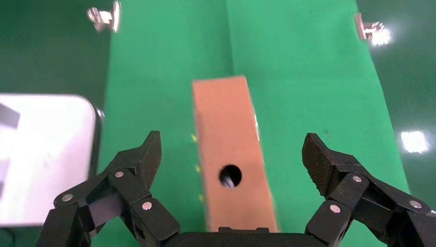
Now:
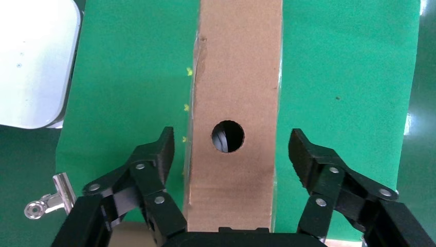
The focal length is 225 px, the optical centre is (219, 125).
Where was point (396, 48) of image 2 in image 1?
[361, 80]
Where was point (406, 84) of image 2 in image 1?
[381, 106]
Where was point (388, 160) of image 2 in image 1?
[393, 177]
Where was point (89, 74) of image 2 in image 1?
[112, 159]
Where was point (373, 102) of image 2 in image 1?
[358, 128]
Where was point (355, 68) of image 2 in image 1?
[332, 103]
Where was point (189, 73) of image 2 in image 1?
[194, 139]
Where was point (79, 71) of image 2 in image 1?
[103, 158]
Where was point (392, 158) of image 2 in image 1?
[396, 174]
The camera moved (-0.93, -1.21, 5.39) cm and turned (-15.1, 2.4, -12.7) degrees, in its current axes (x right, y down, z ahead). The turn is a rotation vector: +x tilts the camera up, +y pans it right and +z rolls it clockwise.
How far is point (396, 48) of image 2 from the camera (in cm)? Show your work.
Match in image 1: (361, 80)
Lens distortion: small
With the camera's turn undone = (361, 80) rotated by (15.1, -2.4, 12.7) degrees = (371, 50)
Disparity in x = 371 - 396 = -25 px
Pixels from centre = 371 - 219 = 152 px
Depth = (focal length * move right - pixels from centre * move ahead) / disparity = (225 * (-0.93) - 152 * 5.39) / (-25) = (-209.25 - 819.28) / (-25) = -1028.53 / (-25) = 41.1 cm
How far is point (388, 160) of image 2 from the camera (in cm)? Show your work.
Match in image 1: (393, 177)
Lens distortion: small
With the camera's turn undone = (393, 177) rotated by (15.1, -2.4, 12.7) degrees = (363, 150)
Disparity in x = 363 - 388 = -25 px
Pixels from centre = 363 - 219 = 144 px
Depth = (focal length * move right - pixels from centre * move ahead) / disparity = (225 * (-0.93) - 144 * 5.39) / (-25) = (-209.25 - 776.16) / (-25) = -985.41 / (-25) = 39.4 cm
